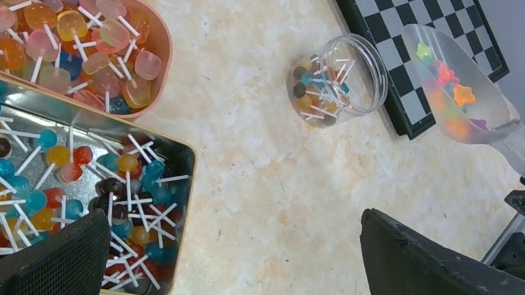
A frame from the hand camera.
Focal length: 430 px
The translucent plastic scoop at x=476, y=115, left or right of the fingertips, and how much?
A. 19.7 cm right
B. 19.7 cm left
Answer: A. 19.7 cm right
